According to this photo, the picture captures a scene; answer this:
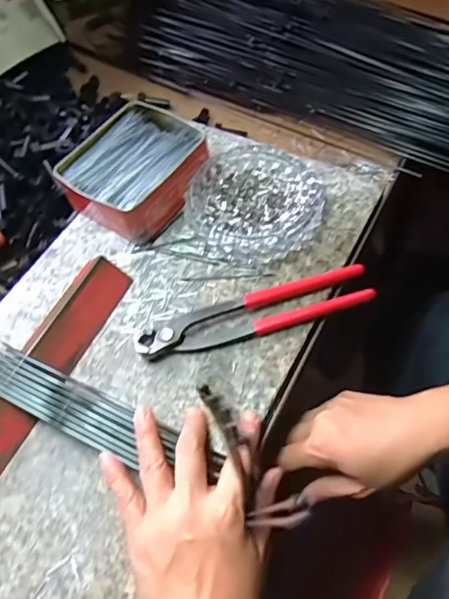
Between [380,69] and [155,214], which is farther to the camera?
[380,69]

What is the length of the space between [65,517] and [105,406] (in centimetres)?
8.0

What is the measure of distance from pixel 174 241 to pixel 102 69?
1.103ft

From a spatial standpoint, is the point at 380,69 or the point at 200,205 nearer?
the point at 200,205

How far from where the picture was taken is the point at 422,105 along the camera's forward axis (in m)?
0.52

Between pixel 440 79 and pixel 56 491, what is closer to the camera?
pixel 56 491

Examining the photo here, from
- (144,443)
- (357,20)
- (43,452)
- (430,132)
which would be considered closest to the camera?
(144,443)

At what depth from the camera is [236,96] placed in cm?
59.6

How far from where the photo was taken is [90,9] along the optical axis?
72.7 cm

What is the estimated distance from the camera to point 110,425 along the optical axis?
36.6 centimetres

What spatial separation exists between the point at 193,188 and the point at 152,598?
12.90 inches

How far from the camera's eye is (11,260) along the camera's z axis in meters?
0.49

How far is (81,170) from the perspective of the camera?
1.549 ft

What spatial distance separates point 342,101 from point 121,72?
0.30 m

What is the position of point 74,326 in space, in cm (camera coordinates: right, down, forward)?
(-12.8, 2.3, 43.1)

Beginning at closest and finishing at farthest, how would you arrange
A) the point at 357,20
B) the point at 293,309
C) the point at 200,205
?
1. the point at 293,309
2. the point at 200,205
3. the point at 357,20

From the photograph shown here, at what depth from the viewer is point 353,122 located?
21.50 inches

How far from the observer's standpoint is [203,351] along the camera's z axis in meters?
0.40

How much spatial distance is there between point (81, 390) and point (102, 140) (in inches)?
9.91

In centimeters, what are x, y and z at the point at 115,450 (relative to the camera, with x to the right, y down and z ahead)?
(-7.7, 10.8, 35.6)

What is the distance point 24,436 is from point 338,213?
0.33 m

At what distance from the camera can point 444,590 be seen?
0.35m

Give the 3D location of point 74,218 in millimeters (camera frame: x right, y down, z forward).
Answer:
(-149, -81, 502)
